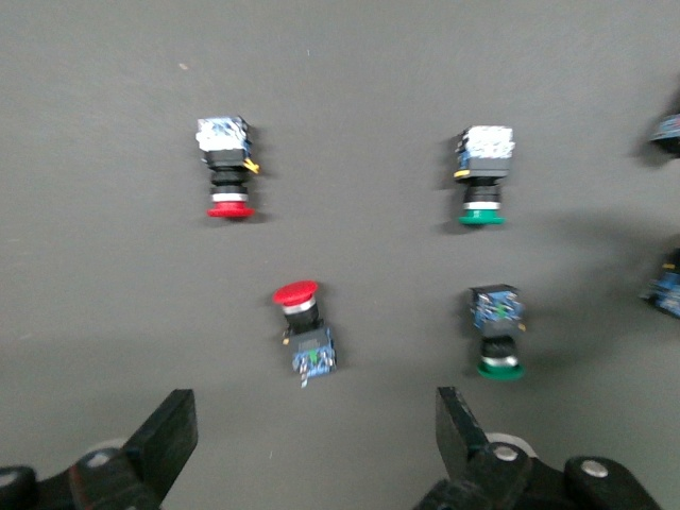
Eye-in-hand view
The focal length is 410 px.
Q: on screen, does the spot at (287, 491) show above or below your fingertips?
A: below
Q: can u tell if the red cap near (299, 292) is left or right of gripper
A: left
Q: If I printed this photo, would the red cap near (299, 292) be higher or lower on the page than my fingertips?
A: higher
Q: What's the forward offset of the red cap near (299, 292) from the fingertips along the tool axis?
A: 6.9 inches
